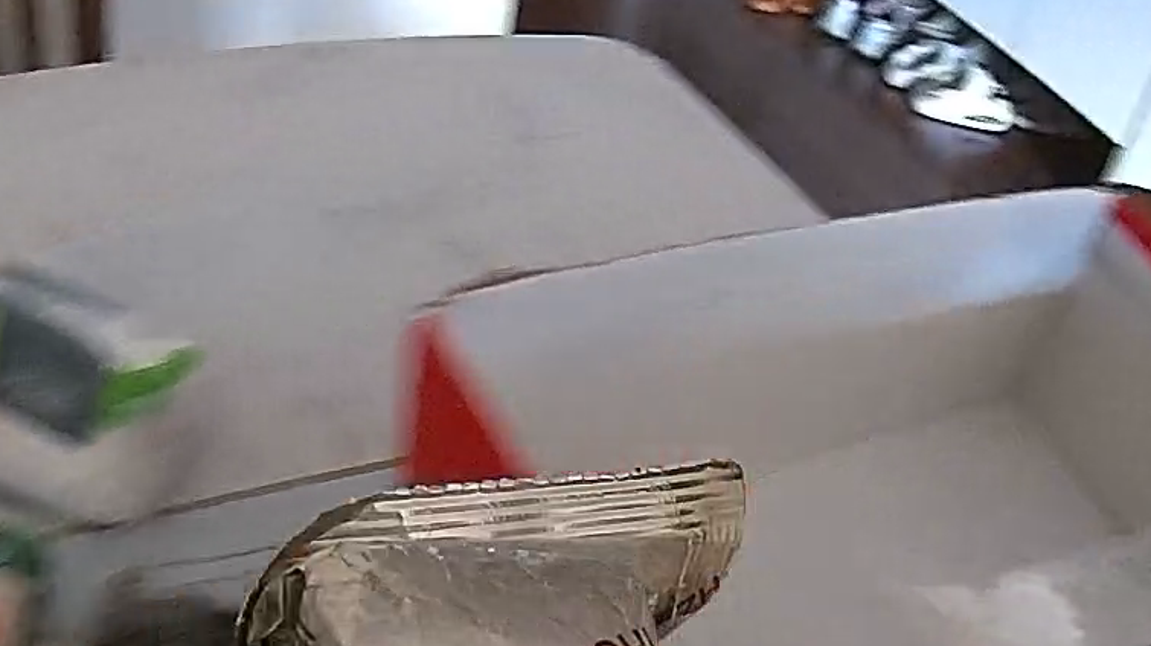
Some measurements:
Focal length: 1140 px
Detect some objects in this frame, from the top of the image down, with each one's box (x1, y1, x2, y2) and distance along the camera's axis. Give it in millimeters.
shoe: [851, 14, 918, 62]; 2258 mm
shoe: [881, 34, 971, 91]; 2180 mm
shoe: [909, 53, 1023, 136]; 2084 mm

